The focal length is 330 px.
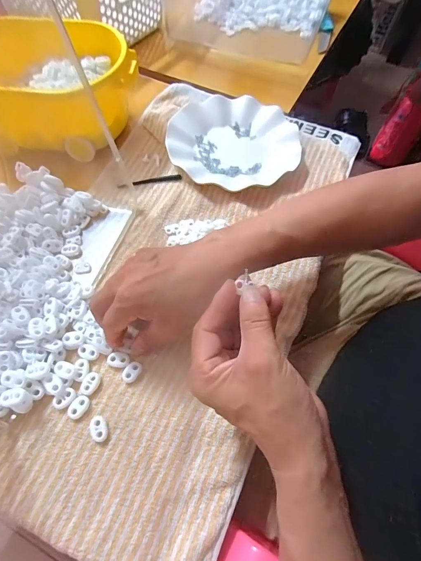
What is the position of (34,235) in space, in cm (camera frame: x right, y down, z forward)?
(-20.7, -5.2, 37.8)

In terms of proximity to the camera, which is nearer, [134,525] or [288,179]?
[134,525]

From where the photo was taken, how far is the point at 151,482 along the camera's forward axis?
0.919 feet

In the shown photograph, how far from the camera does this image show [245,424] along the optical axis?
221 millimetres

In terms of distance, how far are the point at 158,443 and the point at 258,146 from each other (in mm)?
414

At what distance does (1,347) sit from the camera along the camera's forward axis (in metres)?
0.304

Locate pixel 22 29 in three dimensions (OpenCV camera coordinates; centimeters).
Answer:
(-26.9, -35.7, 47.1)

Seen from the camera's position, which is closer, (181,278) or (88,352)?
(181,278)

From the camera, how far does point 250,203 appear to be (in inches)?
17.15

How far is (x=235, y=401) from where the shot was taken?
0.727 feet

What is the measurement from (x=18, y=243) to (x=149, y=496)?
0.296 metres

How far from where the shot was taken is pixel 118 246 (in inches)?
15.81

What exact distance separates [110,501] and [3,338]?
0.179 meters

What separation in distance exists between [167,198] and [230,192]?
83 mm

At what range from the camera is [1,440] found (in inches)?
11.43

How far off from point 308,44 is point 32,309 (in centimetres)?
68.6

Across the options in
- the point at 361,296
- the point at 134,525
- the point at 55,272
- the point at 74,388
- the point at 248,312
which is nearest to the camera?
the point at 248,312

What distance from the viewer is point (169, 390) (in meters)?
0.322

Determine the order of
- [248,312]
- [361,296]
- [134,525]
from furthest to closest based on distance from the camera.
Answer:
1. [361,296]
2. [134,525]
3. [248,312]

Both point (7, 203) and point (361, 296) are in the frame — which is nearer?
point (7, 203)

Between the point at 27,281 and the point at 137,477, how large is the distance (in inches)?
8.90

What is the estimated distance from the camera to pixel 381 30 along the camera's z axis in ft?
5.139

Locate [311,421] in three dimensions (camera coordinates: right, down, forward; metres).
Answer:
(0.064, 0.091, 0.211)
